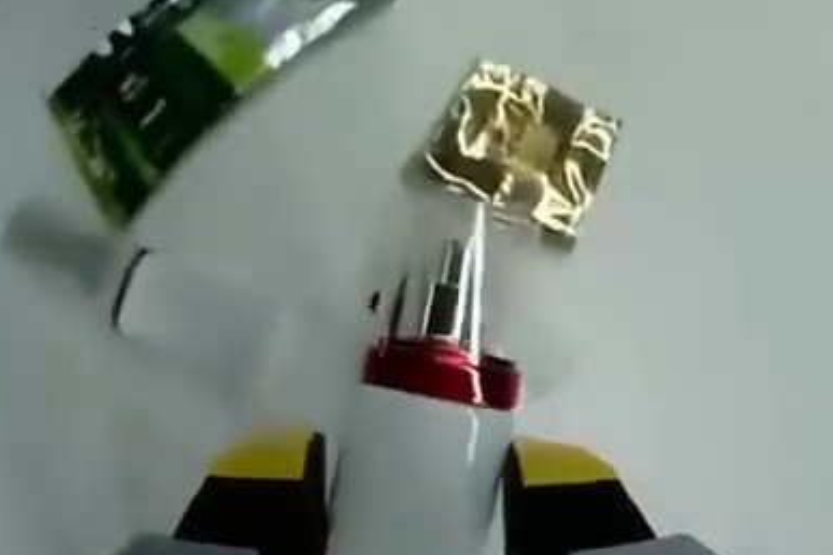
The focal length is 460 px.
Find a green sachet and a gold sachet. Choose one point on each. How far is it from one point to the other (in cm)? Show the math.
Green sachet: pixel (196, 44), depth ~ 18.4 cm
Gold sachet: pixel (521, 149), depth ~ 16.1 cm
Gap in the image plane ~ 15.4 cm
Depth gap = 18.4 - 16.1 = 2.3 cm
Total distance = sqrt(gap in the image plane**2 + depth gap**2) = sqrt(15.4**2 + 2.3**2) = 15.6 cm
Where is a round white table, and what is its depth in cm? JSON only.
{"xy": [769, 151], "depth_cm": 16.0}
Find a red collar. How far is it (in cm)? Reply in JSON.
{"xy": [440, 373], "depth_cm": 9.5}
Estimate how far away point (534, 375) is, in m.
0.14
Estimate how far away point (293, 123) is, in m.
0.17
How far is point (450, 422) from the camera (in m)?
0.09
